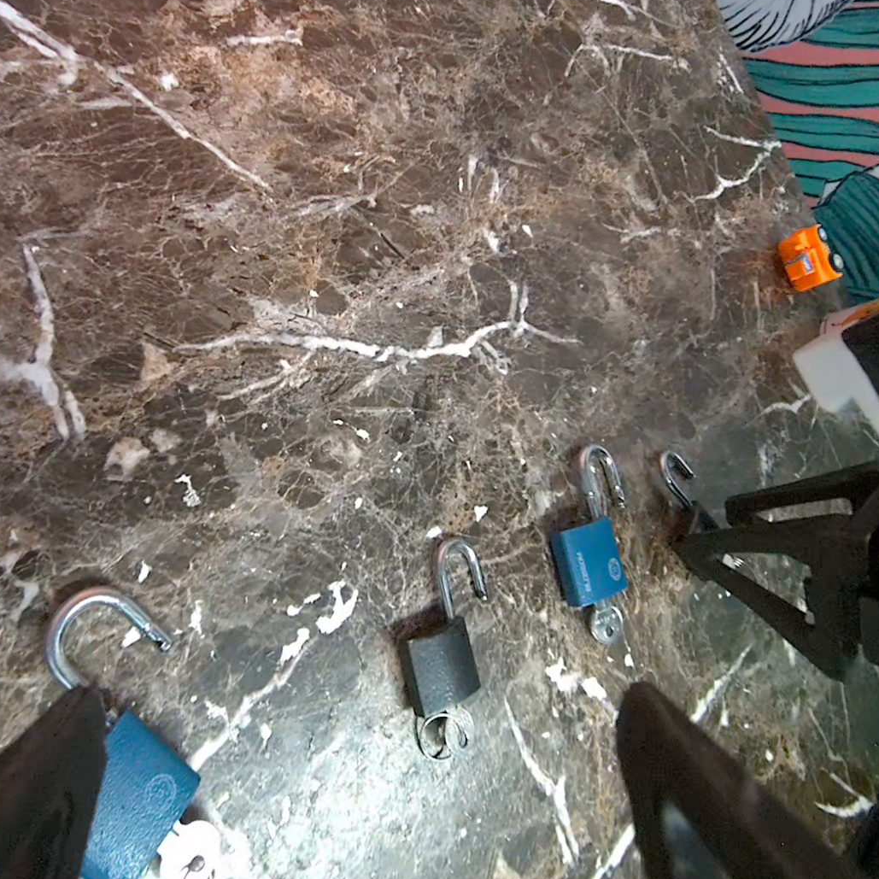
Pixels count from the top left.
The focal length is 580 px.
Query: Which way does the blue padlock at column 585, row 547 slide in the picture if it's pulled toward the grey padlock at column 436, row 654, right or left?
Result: left
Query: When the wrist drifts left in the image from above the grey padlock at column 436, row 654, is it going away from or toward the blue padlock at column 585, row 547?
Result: away from
